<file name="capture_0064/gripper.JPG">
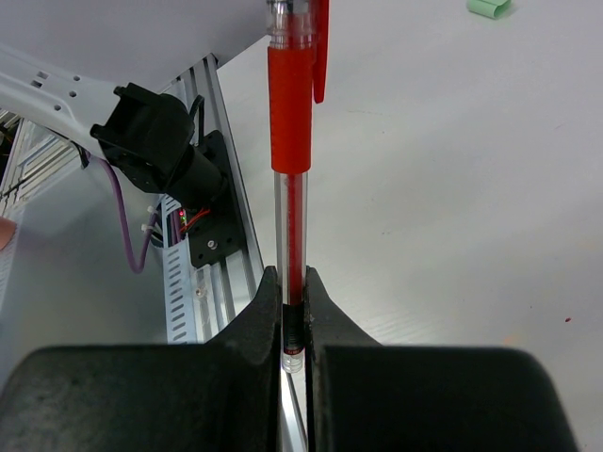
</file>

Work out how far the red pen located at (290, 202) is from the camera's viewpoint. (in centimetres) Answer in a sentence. The red pen located at (290, 202) lies at roughly 10.0 cm from the camera.
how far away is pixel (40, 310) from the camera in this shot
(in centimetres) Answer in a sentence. The picture puts pixel (40, 310) at a depth of 54.2 cm.
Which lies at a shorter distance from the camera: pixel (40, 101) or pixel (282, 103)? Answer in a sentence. Of pixel (40, 101) and pixel (282, 103), the camera is closer to pixel (282, 103).
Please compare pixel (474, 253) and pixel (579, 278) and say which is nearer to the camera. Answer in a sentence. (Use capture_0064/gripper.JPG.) From the camera's viewpoint, the closer of pixel (474, 253) and pixel (579, 278) is pixel (579, 278).
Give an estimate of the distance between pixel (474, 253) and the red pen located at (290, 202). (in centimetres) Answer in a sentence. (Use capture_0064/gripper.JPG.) The distance of pixel (474, 253) from the red pen located at (290, 202) is about 23.6 cm.
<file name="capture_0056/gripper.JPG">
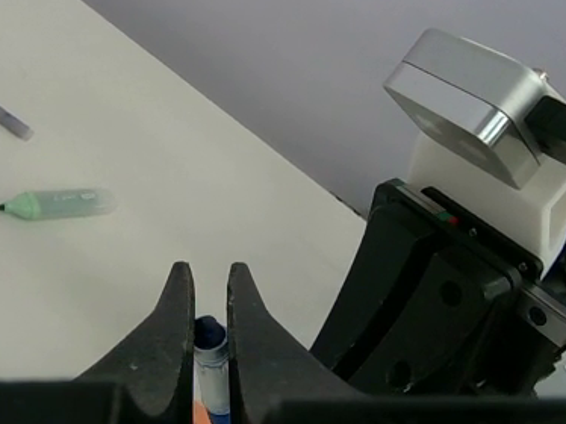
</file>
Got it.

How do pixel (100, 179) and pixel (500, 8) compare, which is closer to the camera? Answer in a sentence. Out of pixel (100, 179) and pixel (500, 8), closest to the camera is pixel (100, 179).
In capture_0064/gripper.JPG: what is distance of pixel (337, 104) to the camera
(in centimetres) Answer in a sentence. The distance between the lens and pixel (337, 104) is 43.5 cm.
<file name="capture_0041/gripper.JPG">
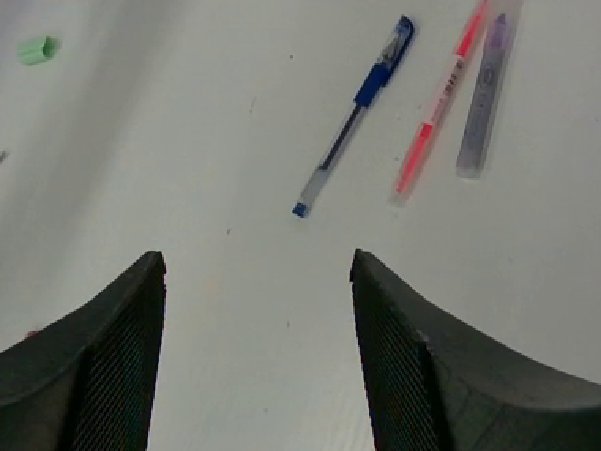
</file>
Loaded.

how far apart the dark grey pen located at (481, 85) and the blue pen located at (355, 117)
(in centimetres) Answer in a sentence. The straight-line distance between the dark grey pen located at (481, 85) and the blue pen located at (355, 117) is 8.2 cm.
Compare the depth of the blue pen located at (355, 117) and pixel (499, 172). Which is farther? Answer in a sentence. Of the blue pen located at (355, 117) and pixel (499, 172), the more distant from the viewpoint is the blue pen located at (355, 117).
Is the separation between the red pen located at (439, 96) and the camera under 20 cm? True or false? false
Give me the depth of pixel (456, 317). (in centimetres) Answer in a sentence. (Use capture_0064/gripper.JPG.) The range from the camera to pixel (456, 317) is 27.4 cm.
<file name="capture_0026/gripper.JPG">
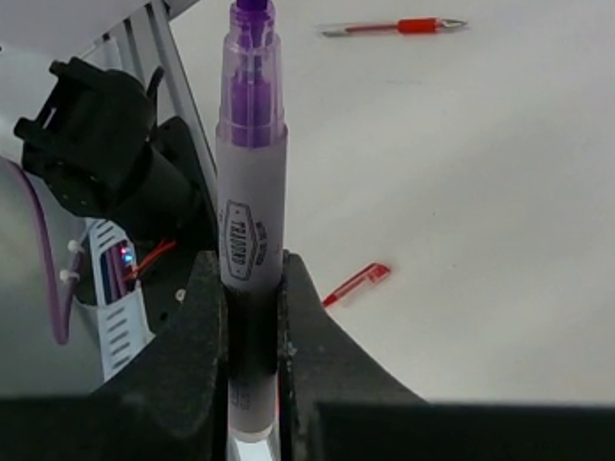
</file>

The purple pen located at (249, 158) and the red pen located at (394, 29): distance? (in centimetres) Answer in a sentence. A string stretched from the purple pen located at (249, 158) to the red pen located at (394, 29) would measure 46.0 cm.
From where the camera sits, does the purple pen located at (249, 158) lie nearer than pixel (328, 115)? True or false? true
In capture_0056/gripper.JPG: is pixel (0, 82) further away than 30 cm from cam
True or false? true
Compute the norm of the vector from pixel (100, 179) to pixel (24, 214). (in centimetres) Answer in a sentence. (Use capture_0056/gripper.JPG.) Pixel (100, 179) and pixel (24, 214) sit about 9.4 cm from each other.
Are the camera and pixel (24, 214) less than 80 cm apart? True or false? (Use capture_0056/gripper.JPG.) true
